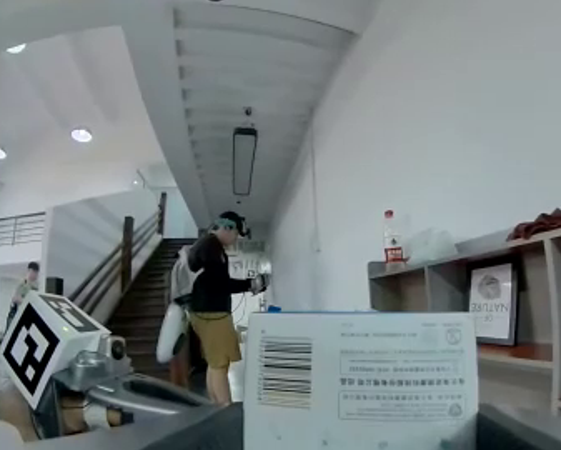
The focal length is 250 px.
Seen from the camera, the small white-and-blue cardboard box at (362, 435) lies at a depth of 0.059 meters.
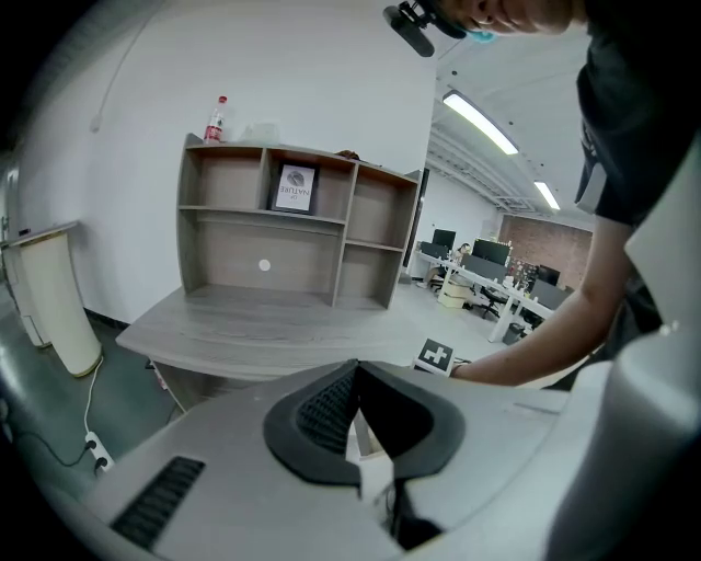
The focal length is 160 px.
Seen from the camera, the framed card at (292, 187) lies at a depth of 0.576 meters.
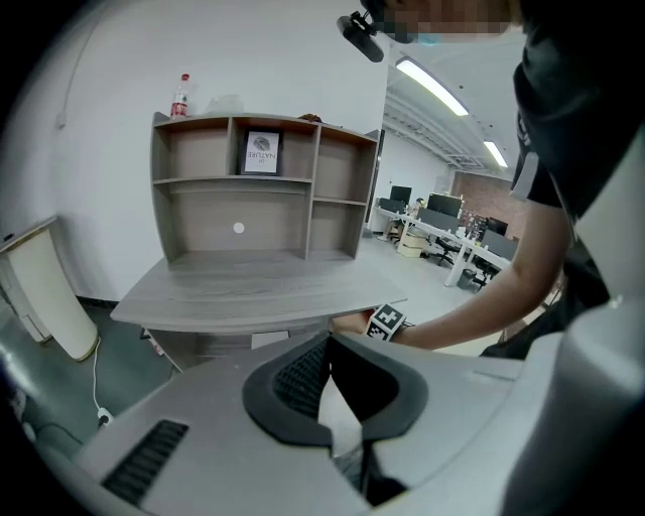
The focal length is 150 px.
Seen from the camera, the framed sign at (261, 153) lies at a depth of 0.526 meters.
